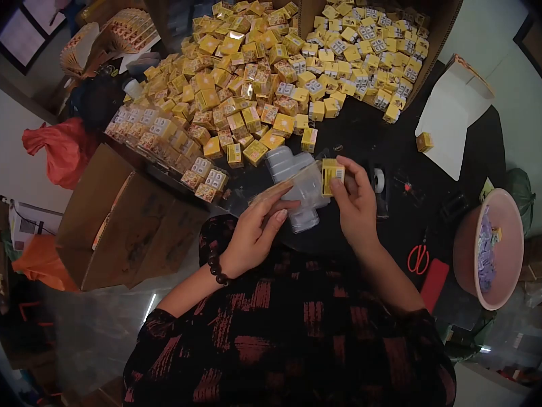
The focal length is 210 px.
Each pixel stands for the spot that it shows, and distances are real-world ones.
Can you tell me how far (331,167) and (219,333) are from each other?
0.281m

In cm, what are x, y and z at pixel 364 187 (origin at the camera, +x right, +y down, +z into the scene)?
(14.0, -2.3, 29.0)

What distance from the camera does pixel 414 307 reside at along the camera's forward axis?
265 mm

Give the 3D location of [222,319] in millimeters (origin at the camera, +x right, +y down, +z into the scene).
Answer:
(-63, 151, 236)

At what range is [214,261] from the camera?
12.14 inches

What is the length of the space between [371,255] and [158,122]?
47.6 centimetres

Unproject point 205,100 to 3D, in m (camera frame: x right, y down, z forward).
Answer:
(-0.158, -0.248, 0.444)

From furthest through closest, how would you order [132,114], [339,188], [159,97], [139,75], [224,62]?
1. [139,75]
2. [159,97]
3. [224,62]
4. [132,114]
5. [339,188]

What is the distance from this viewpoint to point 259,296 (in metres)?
0.267

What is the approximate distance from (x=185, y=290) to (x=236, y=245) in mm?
129

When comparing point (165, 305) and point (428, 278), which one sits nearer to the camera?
point (165, 305)

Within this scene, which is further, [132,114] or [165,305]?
[132,114]

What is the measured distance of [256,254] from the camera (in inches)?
11.51

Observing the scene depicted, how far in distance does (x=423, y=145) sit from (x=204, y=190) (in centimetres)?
61.9

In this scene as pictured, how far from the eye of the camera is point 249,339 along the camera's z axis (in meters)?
0.217

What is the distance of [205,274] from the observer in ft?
1.008

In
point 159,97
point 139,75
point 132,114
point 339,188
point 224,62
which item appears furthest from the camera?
point 139,75

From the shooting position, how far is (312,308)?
242mm

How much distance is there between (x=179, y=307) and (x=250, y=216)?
0.203 metres

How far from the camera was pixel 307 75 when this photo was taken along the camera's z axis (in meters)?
0.479

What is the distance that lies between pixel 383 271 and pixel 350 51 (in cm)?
55.8

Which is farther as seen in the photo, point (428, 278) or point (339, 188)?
point (428, 278)

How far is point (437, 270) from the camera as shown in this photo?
41.0 cm
